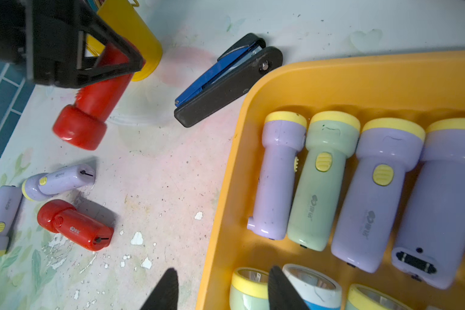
- My fingers vs the red flashlight at (60, 218): how far apart, left to right? Measure in inches. Tell me briefly.
- 9.3 inches left, approximately.
- Looking at the wrist feed, should the fingers be moved up or down to point at the shallow yellow plastic tray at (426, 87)? Tell me briefly.
- Up from the camera's view.
- The shallow yellow plastic tray sideways from the fingers: how far? Measure in inches. Tell me briefly.
- About 6.8 inches right.
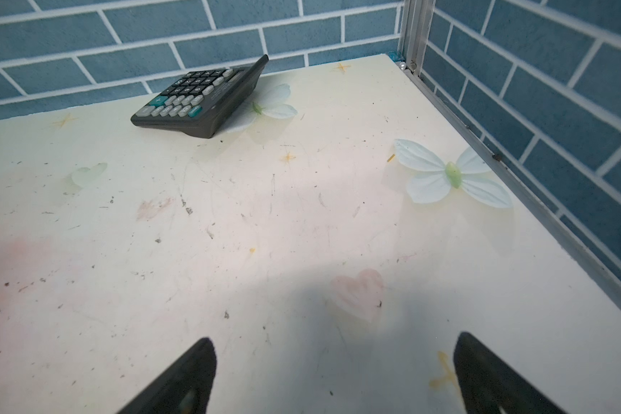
- My fingers vs the black calculator: how far apart, left to right? Measure in inches. Tell me briefly.
- 6.3 inches left, approximately.
- Looking at the wrist feed, should the fingers be moved up or down to point at the black calculator? Tell me briefly.
- Up from the camera's view.
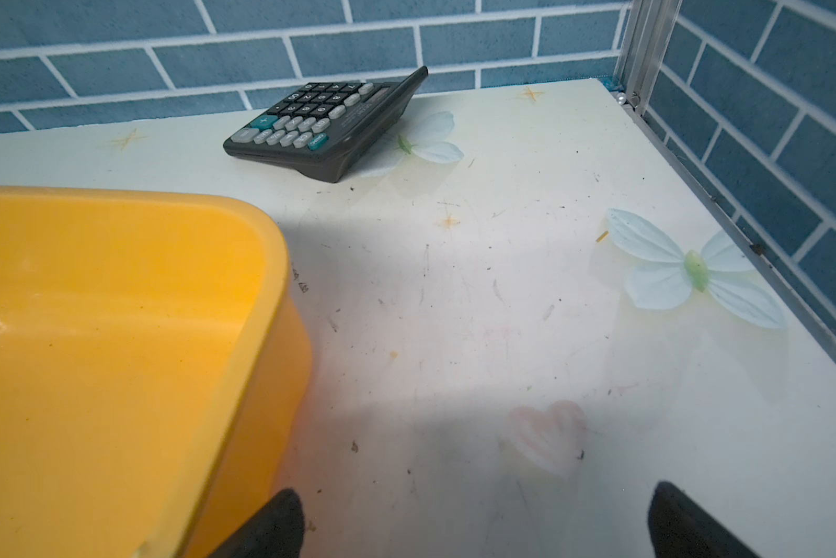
- My fingers vs the yellow tray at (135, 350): how far apart, left to right? Measure in inches. Tell me briefly.
- 6.8 inches left, approximately.
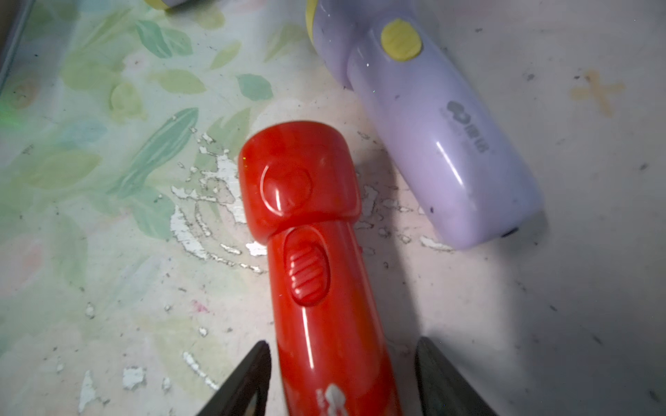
- My fingers vs the red flashlight: how far apart, left to right? Measure in inches. Tell me briefly.
- 0.6 inches left, approximately.
